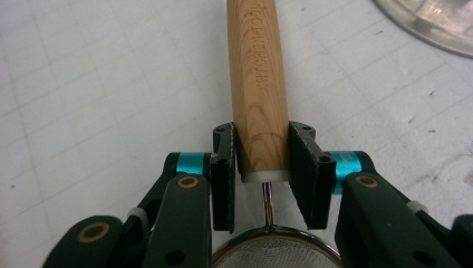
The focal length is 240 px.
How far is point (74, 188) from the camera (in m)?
0.120
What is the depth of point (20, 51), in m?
0.149
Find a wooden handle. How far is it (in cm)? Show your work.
Pixel: (257, 72)
Edges: (232, 92), (284, 88)
Size in pixels = √((284 - 232)² + (92 - 88)²) = 52 px
Actual size ≈ 2.1 cm
Distance = focal length · actual size / size in pixels = 240 · 2.1 / 52 = 9.7 cm
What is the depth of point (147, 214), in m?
0.068
